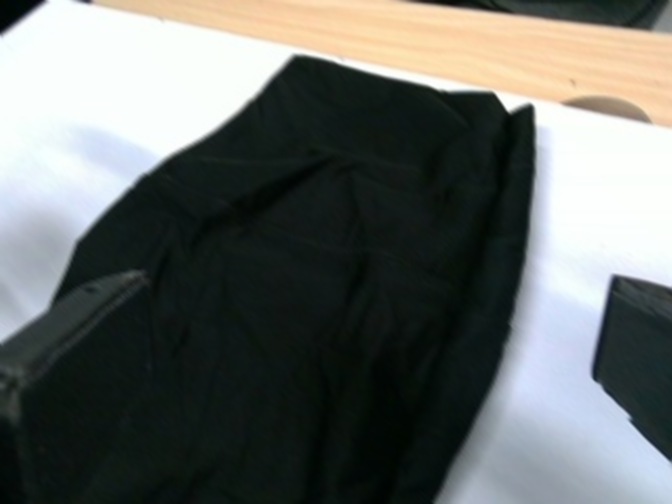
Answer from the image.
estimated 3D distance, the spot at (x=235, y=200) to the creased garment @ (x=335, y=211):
5 cm
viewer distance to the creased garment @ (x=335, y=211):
19 cm
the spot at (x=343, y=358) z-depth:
15 cm
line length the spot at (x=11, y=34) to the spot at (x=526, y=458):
59 cm
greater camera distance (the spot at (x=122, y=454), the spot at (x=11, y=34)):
The spot at (x=11, y=34)
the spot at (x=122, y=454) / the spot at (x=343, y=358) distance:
9 cm
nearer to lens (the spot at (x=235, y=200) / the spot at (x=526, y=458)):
The spot at (x=526, y=458)
